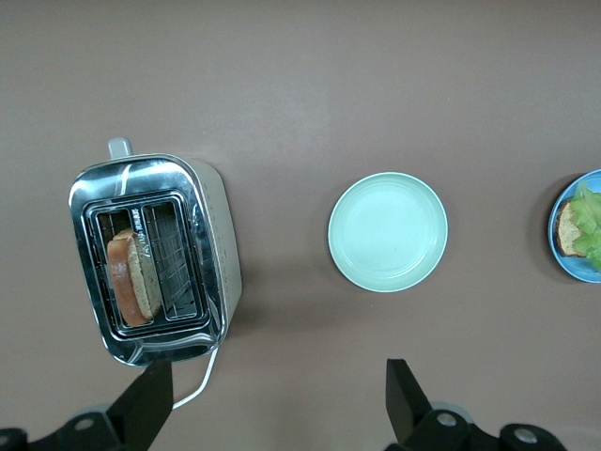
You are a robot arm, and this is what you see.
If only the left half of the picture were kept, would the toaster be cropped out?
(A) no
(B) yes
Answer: A
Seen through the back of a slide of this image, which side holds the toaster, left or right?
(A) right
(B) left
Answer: A
